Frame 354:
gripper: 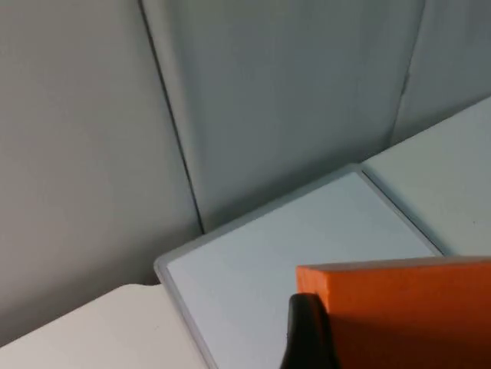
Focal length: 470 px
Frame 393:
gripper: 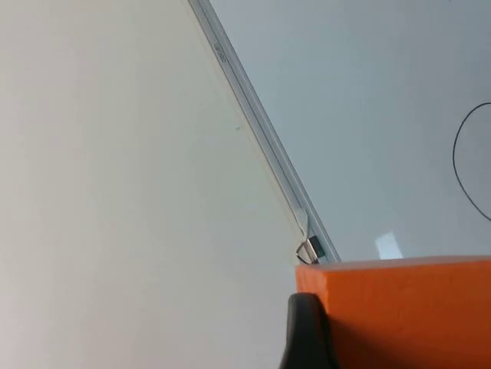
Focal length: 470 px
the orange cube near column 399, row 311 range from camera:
10.5cm
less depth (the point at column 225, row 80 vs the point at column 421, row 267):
The point at column 421, row 267
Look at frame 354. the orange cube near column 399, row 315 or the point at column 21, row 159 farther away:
The point at column 21, row 159
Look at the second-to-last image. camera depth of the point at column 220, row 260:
73.1cm
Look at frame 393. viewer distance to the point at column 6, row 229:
40.0cm
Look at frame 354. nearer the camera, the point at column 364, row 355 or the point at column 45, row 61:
The point at column 364, row 355
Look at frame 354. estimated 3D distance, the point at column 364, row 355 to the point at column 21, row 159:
51.4cm
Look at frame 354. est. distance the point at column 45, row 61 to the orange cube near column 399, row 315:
45.5cm
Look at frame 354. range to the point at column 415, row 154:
84.2cm
